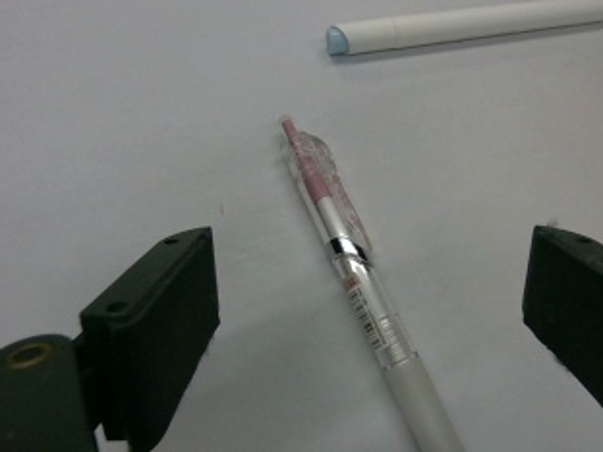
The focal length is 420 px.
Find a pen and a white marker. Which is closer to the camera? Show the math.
Pen: pixel (312, 165), depth: about 14.9 cm
White marker: pixel (464, 24), depth: about 18.4 cm
Comparison: 14.9 < 18.4
Closer: pen
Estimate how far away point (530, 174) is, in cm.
16.4
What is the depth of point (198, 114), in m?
0.163
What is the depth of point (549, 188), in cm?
16.2
